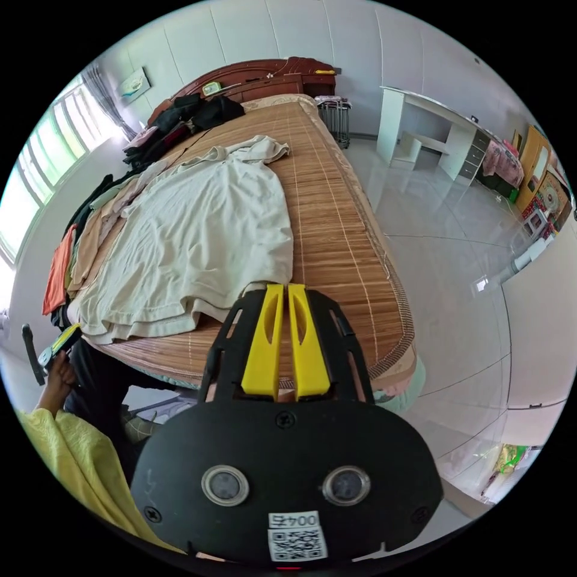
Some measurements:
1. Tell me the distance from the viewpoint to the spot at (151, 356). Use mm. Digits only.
169
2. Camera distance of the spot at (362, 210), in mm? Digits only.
245
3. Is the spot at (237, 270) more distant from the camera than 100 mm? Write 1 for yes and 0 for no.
1
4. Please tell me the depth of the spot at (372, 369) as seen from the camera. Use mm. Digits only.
140
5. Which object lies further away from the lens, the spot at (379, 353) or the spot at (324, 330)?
spot at (379, 353)
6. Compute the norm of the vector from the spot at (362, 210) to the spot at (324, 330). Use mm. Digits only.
247
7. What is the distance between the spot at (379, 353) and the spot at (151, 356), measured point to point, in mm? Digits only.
273
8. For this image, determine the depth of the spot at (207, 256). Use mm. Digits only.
230
